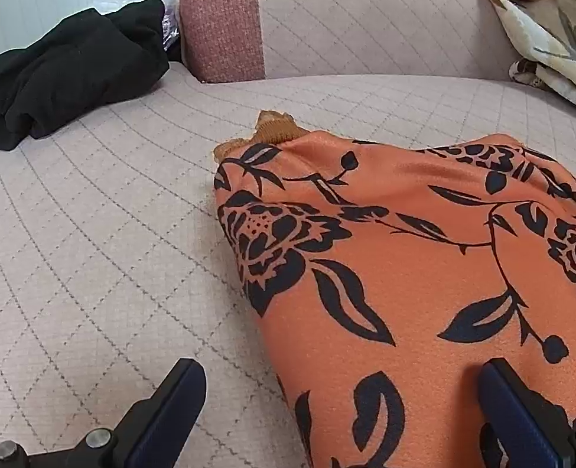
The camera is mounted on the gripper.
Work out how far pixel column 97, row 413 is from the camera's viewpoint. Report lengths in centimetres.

I'd estimate 13.9 cm.

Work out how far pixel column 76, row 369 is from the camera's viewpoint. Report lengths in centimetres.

I'd estimate 15.4 cm.

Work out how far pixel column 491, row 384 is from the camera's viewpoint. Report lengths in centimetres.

I'd estimate 8.6 cm.

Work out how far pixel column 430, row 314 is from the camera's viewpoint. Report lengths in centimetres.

I'd estimate 10.9 cm.

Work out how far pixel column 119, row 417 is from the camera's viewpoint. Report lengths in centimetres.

I'd estimate 13.9 cm.

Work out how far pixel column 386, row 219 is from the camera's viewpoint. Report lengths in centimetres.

I'd estimate 14.6 cm.

